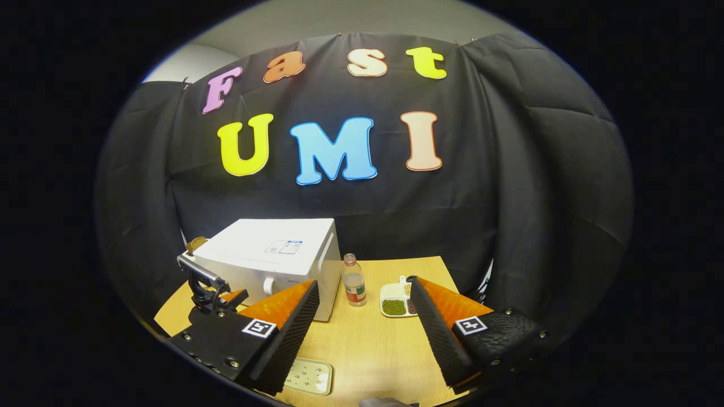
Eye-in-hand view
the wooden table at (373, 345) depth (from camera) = 12.8in
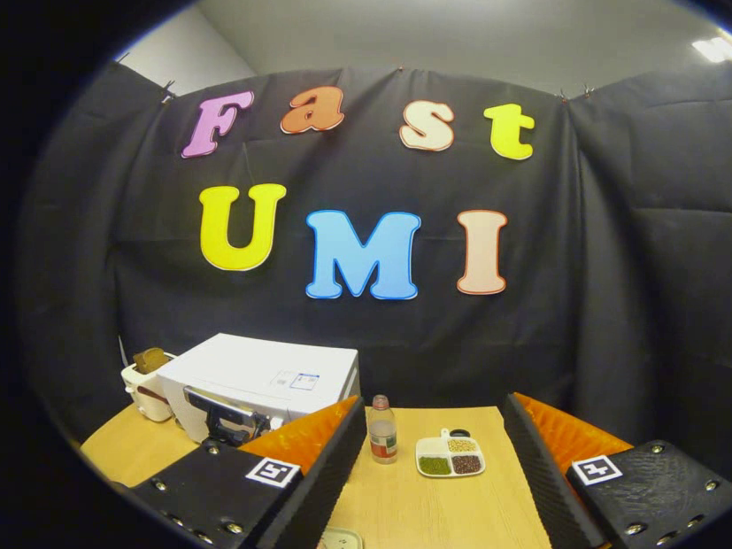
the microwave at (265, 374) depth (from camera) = 20.4in
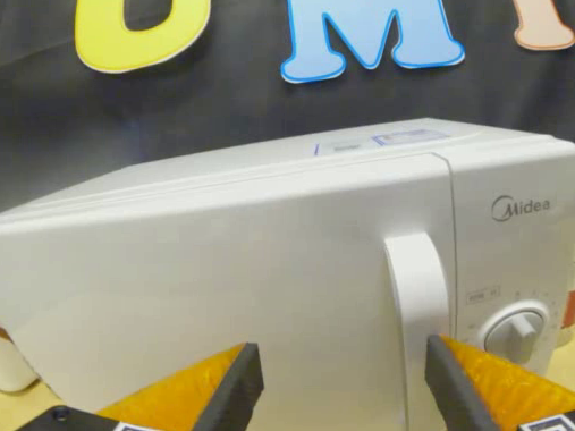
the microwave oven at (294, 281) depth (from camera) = 6.8in
